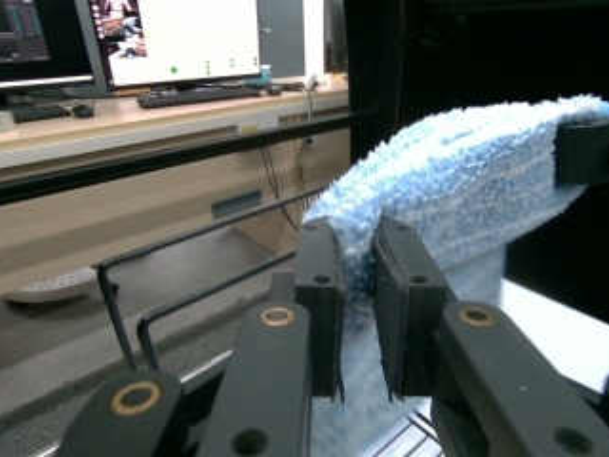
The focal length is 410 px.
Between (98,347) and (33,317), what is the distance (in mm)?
372

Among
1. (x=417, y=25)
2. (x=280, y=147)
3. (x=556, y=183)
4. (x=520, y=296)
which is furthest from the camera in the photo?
(x=280, y=147)

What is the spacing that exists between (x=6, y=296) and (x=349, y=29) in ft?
5.143

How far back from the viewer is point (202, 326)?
1.497m

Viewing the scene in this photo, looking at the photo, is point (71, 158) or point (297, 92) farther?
point (297, 92)

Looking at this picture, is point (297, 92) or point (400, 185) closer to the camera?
point (400, 185)

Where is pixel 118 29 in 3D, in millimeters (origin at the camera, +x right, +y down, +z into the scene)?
(-633, -679, 1411)

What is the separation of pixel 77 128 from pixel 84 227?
29.5 cm

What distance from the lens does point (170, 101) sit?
143.8 centimetres

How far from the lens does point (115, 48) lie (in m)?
1.424

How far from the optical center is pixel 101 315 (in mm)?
1574

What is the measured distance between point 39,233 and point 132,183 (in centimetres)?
29.1

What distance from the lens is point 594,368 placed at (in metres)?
0.456

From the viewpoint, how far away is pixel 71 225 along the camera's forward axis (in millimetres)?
1229

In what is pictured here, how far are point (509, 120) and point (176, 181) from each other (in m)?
1.334

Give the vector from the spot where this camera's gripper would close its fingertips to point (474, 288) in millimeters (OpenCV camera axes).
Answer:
(49, 14, 32)

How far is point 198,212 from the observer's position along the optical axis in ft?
4.824

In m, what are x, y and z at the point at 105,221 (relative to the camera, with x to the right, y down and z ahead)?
(-0.616, -0.021, 1.286)

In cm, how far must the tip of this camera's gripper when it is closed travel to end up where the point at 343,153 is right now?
169.0

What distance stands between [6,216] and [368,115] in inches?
43.18

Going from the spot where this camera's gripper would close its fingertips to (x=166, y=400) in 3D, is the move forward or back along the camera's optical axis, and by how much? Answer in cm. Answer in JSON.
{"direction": "back", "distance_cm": 5.8}

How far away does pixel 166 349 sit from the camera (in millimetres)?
1397

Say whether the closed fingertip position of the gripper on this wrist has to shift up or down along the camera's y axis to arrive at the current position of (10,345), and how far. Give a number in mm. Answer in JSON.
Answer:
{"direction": "down", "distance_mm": 399}

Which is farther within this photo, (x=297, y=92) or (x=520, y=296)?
(x=297, y=92)

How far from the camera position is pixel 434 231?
4.98 inches

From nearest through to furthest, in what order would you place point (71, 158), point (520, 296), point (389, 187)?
point (389, 187), point (520, 296), point (71, 158)

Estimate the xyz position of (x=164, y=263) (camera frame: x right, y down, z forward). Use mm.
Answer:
(-638, 161, 1894)
